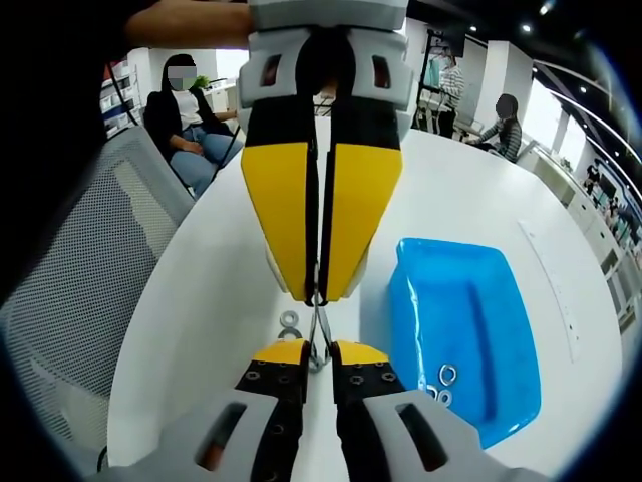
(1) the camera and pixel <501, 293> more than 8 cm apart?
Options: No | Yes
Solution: Yes
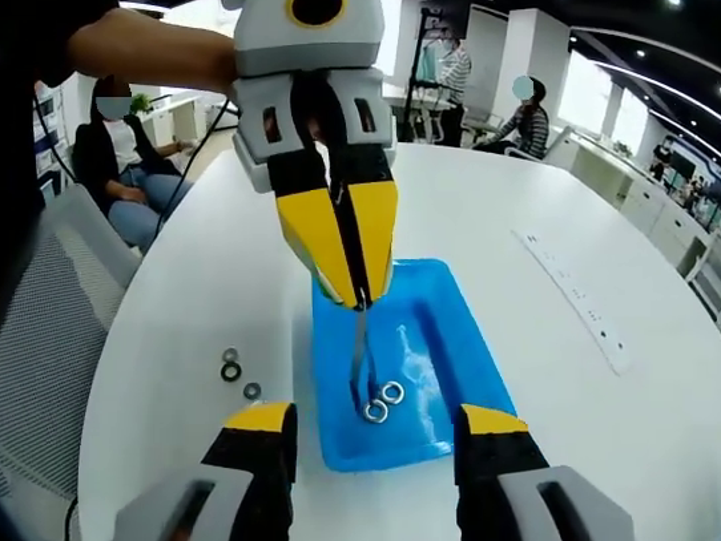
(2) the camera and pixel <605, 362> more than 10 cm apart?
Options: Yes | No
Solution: Yes
